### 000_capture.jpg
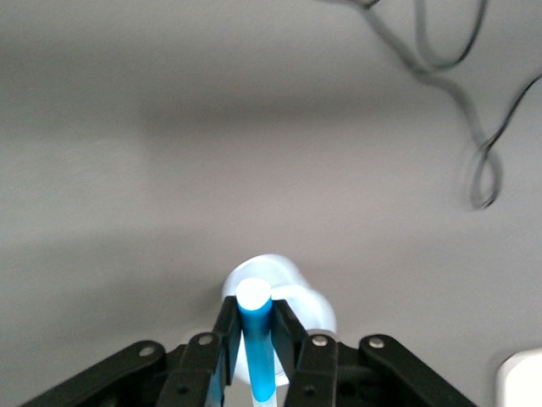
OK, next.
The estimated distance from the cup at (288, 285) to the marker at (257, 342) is 0.22 m.
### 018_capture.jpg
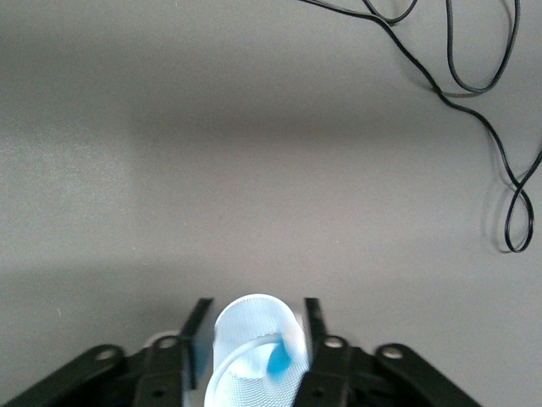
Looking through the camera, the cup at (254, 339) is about 0.23 m away.
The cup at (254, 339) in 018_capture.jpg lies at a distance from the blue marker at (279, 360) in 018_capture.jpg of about 0.06 m.
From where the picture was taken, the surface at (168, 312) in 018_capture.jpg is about 0.30 m away.
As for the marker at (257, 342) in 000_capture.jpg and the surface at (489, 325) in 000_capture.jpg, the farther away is the surface at (489, 325) in 000_capture.jpg.
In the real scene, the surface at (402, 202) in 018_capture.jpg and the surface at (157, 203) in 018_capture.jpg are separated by 0.25 m, point to point.
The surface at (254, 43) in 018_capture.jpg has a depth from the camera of 0.32 m.
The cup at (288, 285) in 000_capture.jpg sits 0.37 m from the camera.
